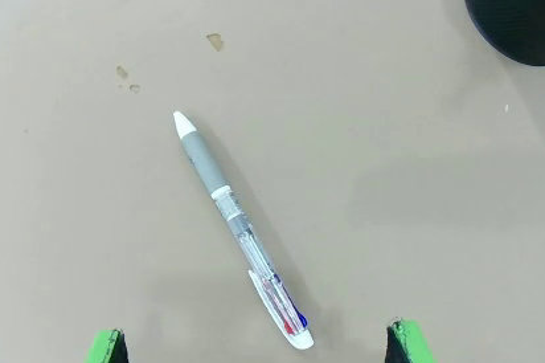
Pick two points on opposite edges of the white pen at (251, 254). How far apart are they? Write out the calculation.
Physical size ≈ 14.1 cm
Edges: (173, 116), (306, 349)
Apparent size = √((306 - 173)² + (349 - 116)²) = 268 px
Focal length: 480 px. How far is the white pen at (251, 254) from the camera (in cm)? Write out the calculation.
Distance from the camera = focal length · physical size / apparent size = 480 · 14.1 / 268 = 25.3 cm
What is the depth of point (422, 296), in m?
0.234
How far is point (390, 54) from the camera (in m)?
0.249
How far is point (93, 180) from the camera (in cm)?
26.5
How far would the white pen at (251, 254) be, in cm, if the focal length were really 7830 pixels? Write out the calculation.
Distance from the camera = focal length · physical size / apparent size = 7830 · 14.1 / 268 = 412.0 cm
